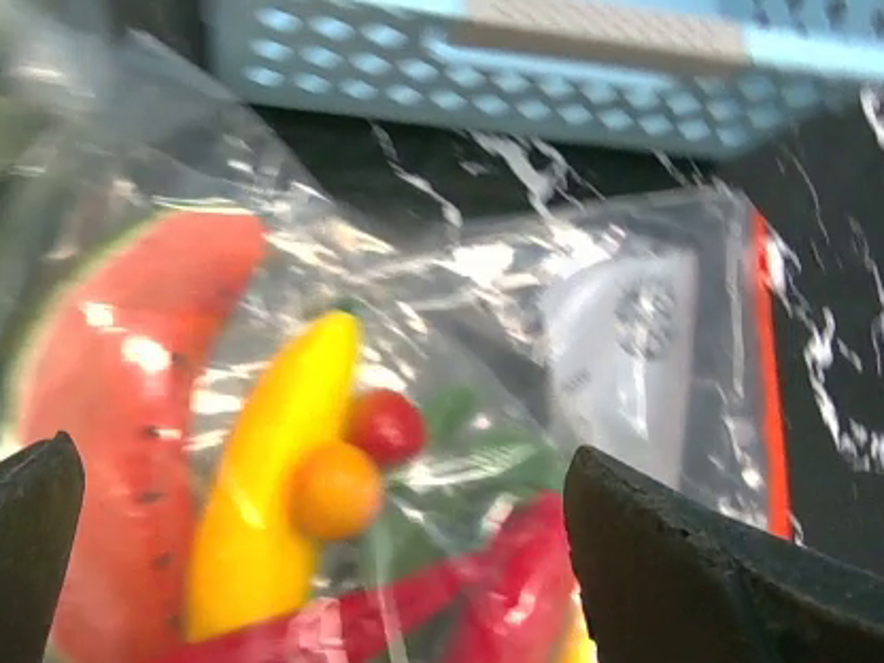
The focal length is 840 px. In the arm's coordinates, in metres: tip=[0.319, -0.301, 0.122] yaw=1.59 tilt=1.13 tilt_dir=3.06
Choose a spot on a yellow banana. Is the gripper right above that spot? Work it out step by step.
Yellow banana: at (268, 483)
Where the gripper would land: (262, 497)
Error right in the image: about 0.002 m
Error up in the image: about 0.004 m
Image right, in the arm's axes = (cos(yaw), sin(yaw)) = (cos(1.59), sin(1.59)) = (-0.019, 1.000)
Image up, in the arm's axes = (-sin(yaw), cos(yaw)) = (-1.000, -0.019)
Move = error right * image right + error up * image up = 0.002 * (-0.019, 1.000) + 0.004 * (-1.000, -0.019) = (-0.004, 0.002) m
New position = tip + move = (0.319, -0.301) + (-0.004, 0.002) = (0.315, -0.299) m
Distance to move = sqrt((-0.004)^2 + 0.002^2) = 0.004 m
Lined up (within 0.02 m)? 0.004 < 0.02, so yes
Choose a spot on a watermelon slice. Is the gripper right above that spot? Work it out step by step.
Watermelon slice: at (120, 419)
Where the gripper would land: (262, 497)
Error right in the image: about -0.038 m
Error up in the image: about 0.019 m
Image right, in the arm's axes = (cos(yaw), sin(yaw)) = (cos(1.59), sin(1.59)) = (-0.019, 1.000)
Image up, in the arm's axes = (-sin(yaw), cos(yaw)) = (-1.000, -0.019)
Move = error right * image right + error up * image up = -0.038 * (-0.019, 1.000) + 0.019 * (-1.000, -0.019) = (-0.018, -0.038) m
New position = tip + move = (0.319, -0.301) + (-0.018, -0.038) = (0.301, -0.339) m
Distance to move = sqrt((-0.018)^2 + (-0.038)^2) = 0.042 m
Lined up (within 0.02 m)? 0.042 >= 0.02, so no
